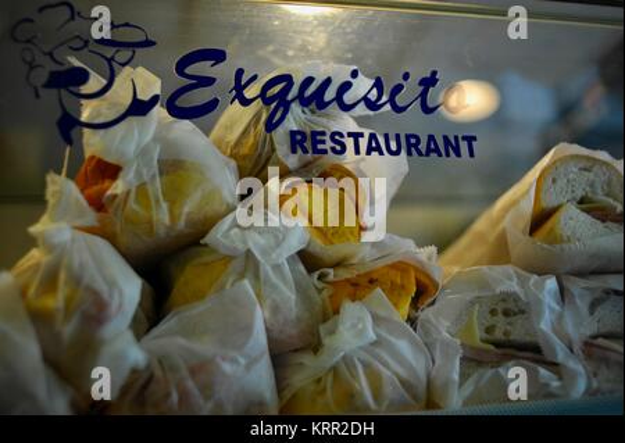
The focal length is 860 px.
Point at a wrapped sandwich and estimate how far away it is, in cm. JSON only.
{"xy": [81, 293], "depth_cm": 62.7}
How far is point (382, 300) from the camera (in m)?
0.734
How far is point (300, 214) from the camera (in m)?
0.738
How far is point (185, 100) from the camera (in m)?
0.729
